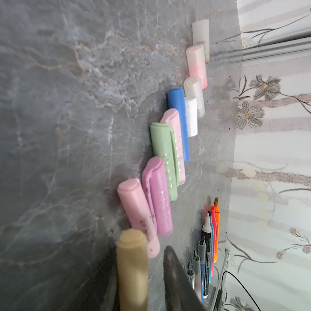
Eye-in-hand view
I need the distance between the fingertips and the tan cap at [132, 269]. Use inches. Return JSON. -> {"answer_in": 1}
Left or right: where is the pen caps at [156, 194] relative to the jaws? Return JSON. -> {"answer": "right"}
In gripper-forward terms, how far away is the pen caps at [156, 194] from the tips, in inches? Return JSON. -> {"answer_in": 1}
